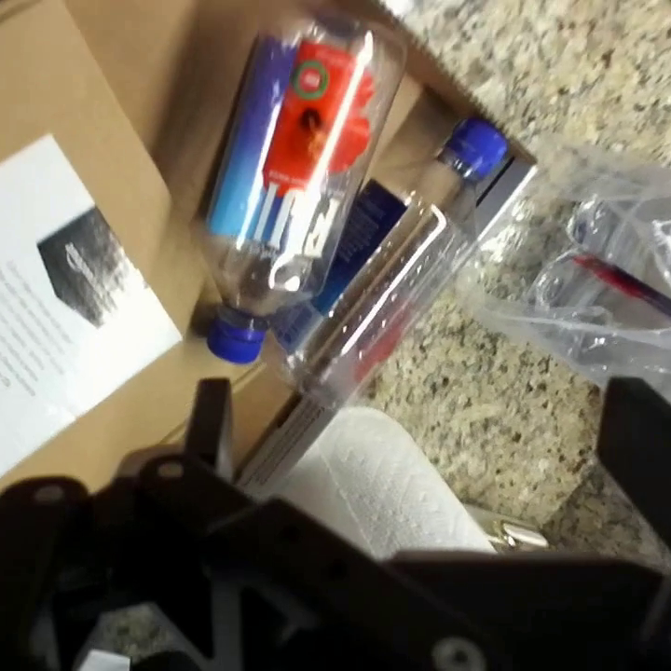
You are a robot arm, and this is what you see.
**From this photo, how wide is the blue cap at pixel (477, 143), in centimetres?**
3.1 cm

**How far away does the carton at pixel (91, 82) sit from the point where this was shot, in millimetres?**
303 mm

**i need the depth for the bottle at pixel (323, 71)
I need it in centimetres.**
31.1 cm

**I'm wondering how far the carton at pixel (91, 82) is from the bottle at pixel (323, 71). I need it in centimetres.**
10.4 cm

